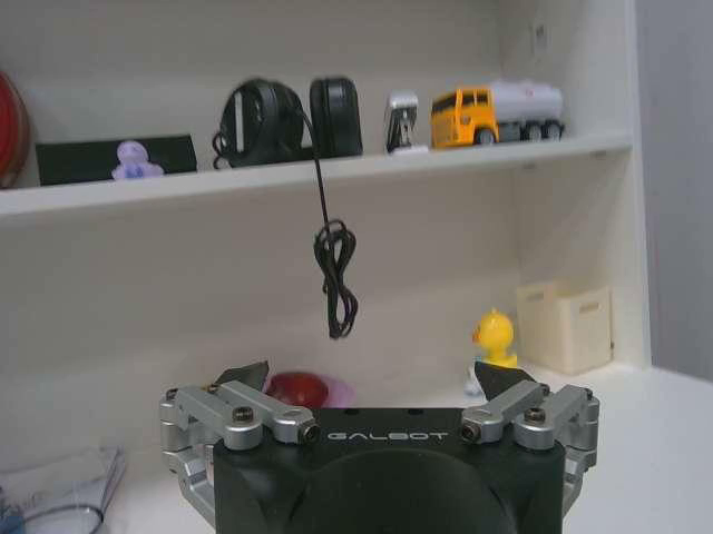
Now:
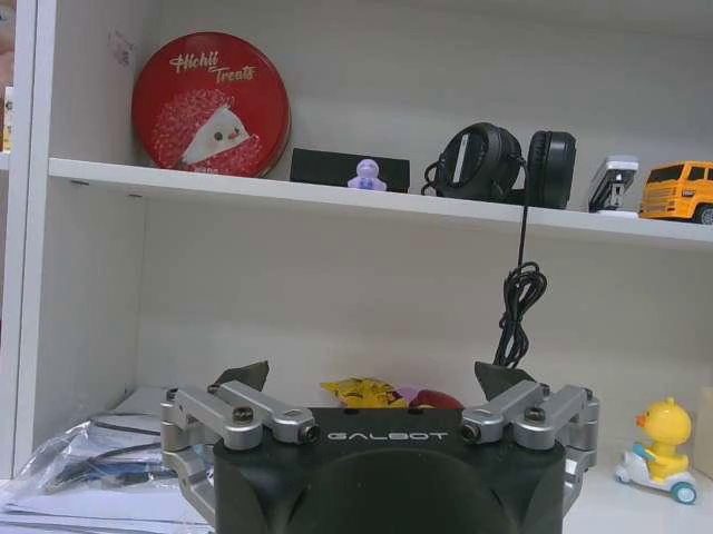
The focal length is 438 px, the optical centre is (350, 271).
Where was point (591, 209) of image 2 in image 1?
[388, 150]
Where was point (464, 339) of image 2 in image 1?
[305, 309]
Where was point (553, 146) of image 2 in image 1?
[331, 93]
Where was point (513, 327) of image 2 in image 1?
[336, 291]
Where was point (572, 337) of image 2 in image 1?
[405, 277]
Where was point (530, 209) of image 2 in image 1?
[325, 163]
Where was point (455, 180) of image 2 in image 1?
[239, 148]
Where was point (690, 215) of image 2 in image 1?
[471, 140]
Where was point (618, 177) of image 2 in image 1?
[404, 115]
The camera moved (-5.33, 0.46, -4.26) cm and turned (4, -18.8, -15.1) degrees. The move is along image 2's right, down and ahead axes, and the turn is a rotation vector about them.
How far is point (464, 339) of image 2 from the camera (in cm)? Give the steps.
In image 1: (305, 309)
Lens distortion: small
With the camera's turn undone = (305, 309) rotated by (-4, 18.8, 15.1) degrees = (436, 347)
Parallax in x = 436 − 464 = -28 px
Pixels from centre = 436 − 350 = 86 px
Depth = (focal length × move right − pixels from centre × move ahead) / parallax = (438 × (-5.33) − 86 × (-4.26)) / (-28) = (-2334.54 − (-366.36)) / (-28) = -1968.18 / (-28) = 70.3 cm
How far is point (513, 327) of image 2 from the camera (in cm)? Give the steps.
In image 1: (336, 291)
Lens distortion: small
With the camera's turn undone = (336, 291) rotated by (-4, 18.8, 15.1) degrees = (473, 338)
Parallax in x = 473 − 513 = -40 px
Pixels from centre = 473 − 350 = 123 px
Depth = (focal length × move right − pixels from centre × move ahead) / parallax = (438 × (-5.33) − 123 × (-4.26)) / (-40) = (-2334.54 − (-523.98)) / (-40) = -1810.56 / (-40) = 45.3 cm
